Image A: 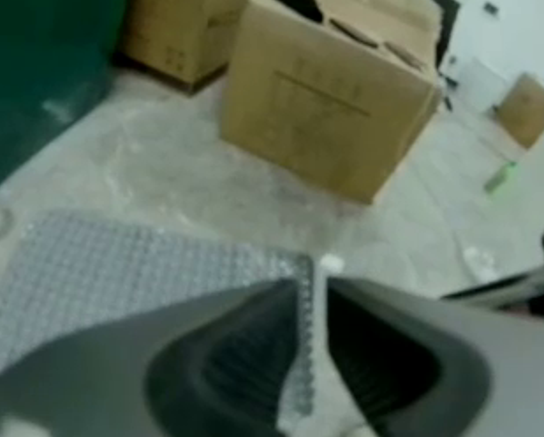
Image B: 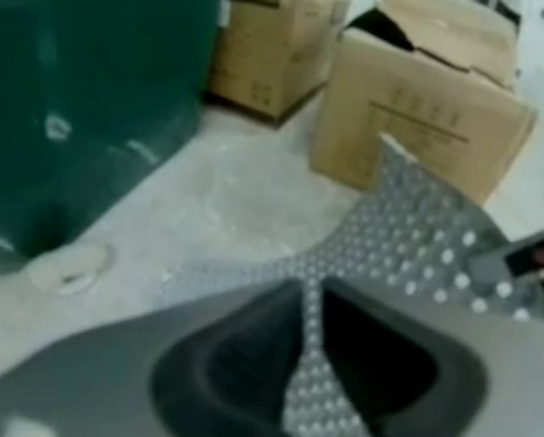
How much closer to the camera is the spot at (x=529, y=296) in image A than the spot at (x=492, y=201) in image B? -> 71.9 centimeters
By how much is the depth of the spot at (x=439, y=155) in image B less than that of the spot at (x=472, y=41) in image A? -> 142.1 centimeters
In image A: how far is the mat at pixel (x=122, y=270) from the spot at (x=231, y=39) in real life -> Roughly 93.1 centimeters
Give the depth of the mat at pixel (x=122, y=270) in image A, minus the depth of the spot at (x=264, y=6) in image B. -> -11.6 centimeters
